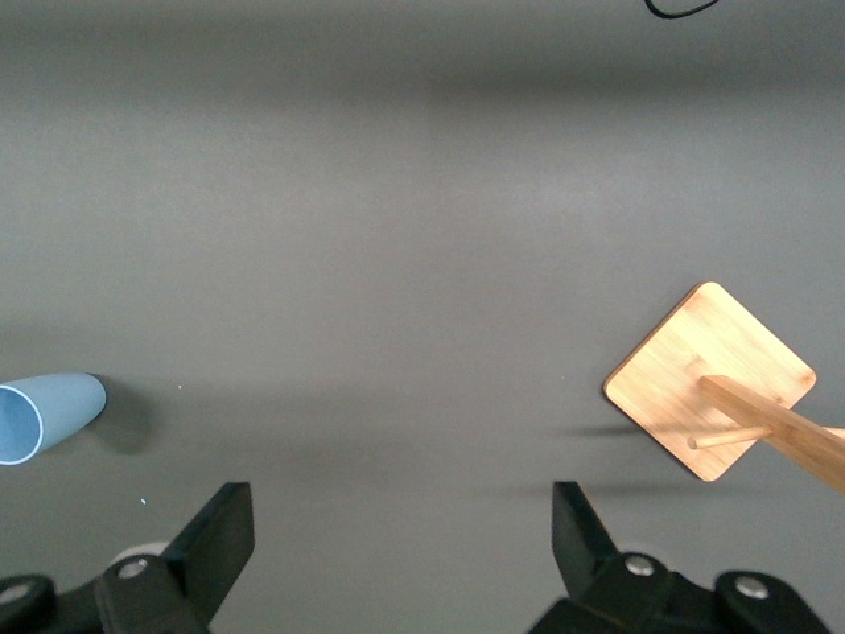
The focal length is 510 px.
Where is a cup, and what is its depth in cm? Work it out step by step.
Pixel: (46, 418)
Edge pixels: (44, 375), (55, 444)
Apparent span = √((55 - 44)² + (444 - 375)²) = 70 px
Actual span ≈ 7.5 cm
Depth = focal length · actual span / apparent span = 510 · 7.5 / 70 = 54.6 cm
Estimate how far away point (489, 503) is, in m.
0.58
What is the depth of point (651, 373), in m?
0.54
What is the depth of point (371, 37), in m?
0.52
